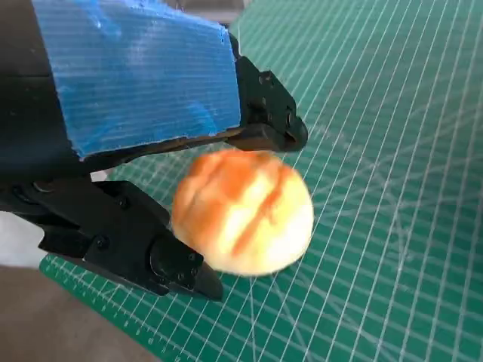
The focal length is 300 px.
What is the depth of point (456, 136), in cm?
18.4
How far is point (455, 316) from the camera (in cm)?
13.6
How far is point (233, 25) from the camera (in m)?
0.311
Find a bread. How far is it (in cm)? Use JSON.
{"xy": [244, 209], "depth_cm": 14.6}
